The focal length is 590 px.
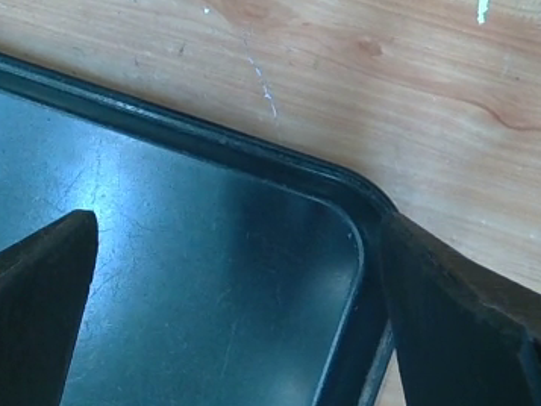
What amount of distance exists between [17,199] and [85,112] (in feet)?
0.15

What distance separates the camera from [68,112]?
0.738 feet

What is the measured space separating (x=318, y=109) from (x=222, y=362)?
10.6 centimetres

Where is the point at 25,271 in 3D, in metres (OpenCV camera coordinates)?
(-0.044, 0.012, 0.106)

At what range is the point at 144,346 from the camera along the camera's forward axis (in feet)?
0.78

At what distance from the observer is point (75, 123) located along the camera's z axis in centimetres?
22.6

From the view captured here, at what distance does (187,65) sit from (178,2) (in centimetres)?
2.5

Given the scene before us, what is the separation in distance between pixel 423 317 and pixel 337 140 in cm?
11.9

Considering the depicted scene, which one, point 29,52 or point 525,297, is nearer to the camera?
point 525,297

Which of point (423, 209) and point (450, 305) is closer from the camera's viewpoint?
point (450, 305)

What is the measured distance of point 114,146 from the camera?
227 mm

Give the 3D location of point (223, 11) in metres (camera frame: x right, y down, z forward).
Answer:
(-0.018, -0.073, 0.219)

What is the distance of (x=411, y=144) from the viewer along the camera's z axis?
0.732 ft

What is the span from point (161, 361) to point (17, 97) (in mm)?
118

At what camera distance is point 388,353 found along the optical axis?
0.687ft

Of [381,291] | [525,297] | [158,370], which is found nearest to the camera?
[525,297]

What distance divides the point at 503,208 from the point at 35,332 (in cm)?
17.5

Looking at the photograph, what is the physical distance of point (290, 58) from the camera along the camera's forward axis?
22.1cm

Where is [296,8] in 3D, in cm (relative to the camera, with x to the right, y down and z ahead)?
(1.0, -7.4, 21.8)

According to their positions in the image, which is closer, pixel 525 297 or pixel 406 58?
pixel 525 297

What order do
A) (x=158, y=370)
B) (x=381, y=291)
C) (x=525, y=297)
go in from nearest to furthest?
(x=525, y=297) < (x=381, y=291) < (x=158, y=370)

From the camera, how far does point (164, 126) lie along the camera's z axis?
20.7 cm

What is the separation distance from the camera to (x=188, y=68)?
223mm
